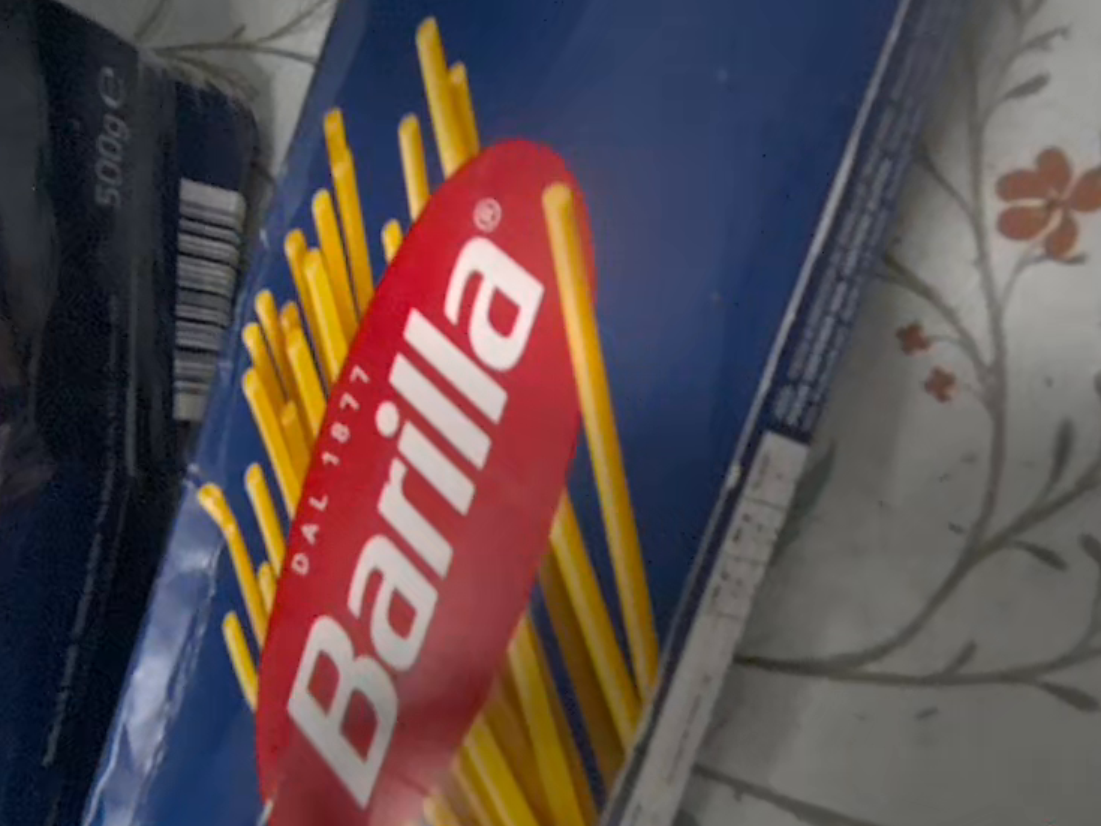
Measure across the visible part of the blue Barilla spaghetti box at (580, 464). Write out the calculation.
Physical size ≈ 7.3 cm
Opposite edges: (231, 340), (775, 534)
Apparent size = sqrt((775 - 231)^2 + (534 - 340)^2) = 578 px
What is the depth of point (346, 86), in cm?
12.9
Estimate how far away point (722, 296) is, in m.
0.107
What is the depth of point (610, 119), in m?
0.110
